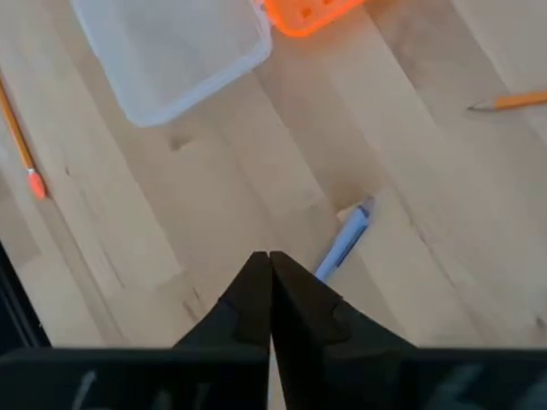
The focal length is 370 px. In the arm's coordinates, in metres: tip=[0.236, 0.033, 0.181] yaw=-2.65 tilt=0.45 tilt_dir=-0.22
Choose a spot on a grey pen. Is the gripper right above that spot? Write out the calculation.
Grey pen: pixel (344, 240)
Going straight down, the gripper lands at: (332, 214)
Error right in the image ≈ 0.009 m
Error up in the image ≈ -0.019 m
Image right, in the arm's axes = (cos(yaw), sin(yaw)) = (cos(-2.65), sin(-2.65)) = (-0.882, -0.472)
Image up, in the arm's axes = (-sin(yaw), cos(yaw)) = (0.472, -0.882)
Move = error right · image right + error up · image up = 0.009 · (-0.882, -0.472) + (-0.019) · (0.472, -0.882) = (-0.017, 0.013) m
New position = tip + move = (0.236, 0.033) + (-0.017, 0.013) = (0.219, 0.046) m
Distance to move = √((-0.017)² + 0.013²) = 0.021 m
Lined up (within 0.02 m)? 0.021 ≥ 0.02, so no
